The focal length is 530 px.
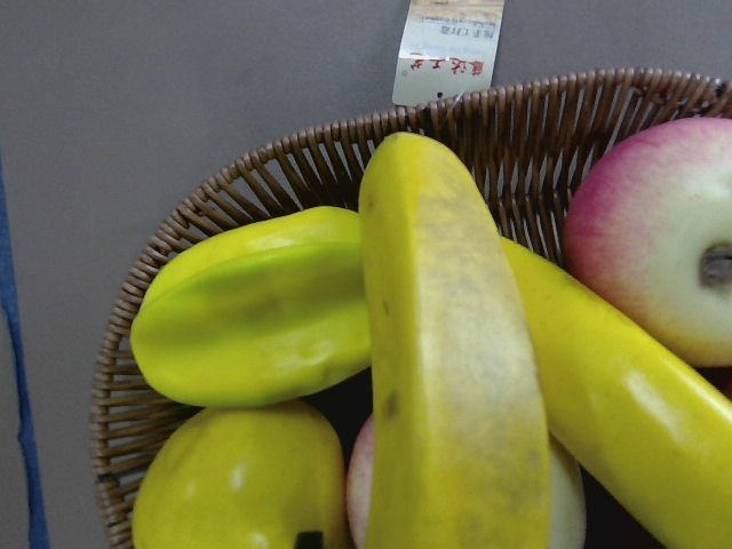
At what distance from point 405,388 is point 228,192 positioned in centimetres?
13.7

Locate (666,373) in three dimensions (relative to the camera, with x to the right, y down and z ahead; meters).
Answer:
(0.079, 0.027, 0.140)

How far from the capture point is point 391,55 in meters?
0.25

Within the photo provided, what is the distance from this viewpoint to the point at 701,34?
9.27 inches

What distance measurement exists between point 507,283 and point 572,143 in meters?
0.13

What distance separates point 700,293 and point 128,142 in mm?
249

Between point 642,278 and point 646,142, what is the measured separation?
0.05 m

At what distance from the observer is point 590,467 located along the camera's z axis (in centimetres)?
14.8

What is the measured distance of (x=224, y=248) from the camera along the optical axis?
0.598ft

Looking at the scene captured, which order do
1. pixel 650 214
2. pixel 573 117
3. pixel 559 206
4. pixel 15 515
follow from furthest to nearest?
pixel 15 515, pixel 559 206, pixel 573 117, pixel 650 214

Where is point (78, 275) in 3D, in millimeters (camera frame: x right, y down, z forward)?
(-140, 1, 256)

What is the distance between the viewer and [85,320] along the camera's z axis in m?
0.25

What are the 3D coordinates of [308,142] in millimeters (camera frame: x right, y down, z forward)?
(-23, -50, 202)

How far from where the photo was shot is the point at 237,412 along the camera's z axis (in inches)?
6.91

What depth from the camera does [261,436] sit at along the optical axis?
17.0 centimetres

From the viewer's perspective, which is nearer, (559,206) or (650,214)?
(650,214)

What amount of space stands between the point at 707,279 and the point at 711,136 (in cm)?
4.3

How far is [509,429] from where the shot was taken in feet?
0.30

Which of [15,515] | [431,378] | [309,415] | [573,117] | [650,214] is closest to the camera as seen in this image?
[431,378]

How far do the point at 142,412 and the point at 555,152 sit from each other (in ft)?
0.65

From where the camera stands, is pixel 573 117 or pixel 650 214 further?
pixel 573 117

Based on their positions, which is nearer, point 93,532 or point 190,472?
point 190,472

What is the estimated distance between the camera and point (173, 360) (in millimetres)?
179
